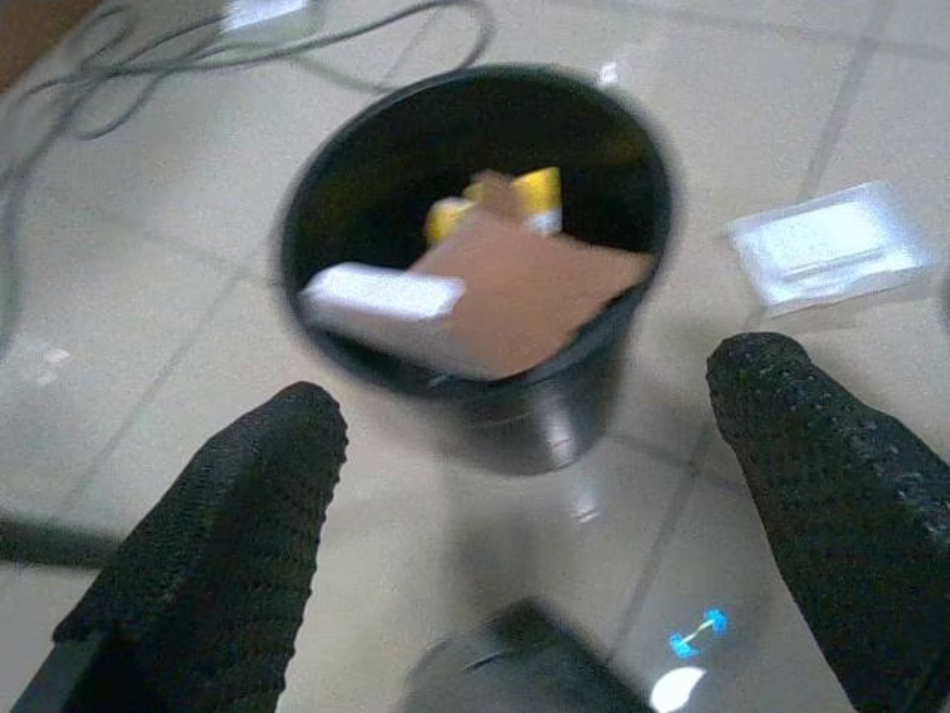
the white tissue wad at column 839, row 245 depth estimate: 23.2 inches
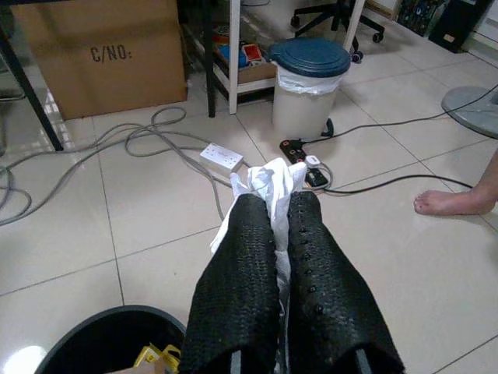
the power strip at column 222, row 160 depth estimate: 42.8 inches
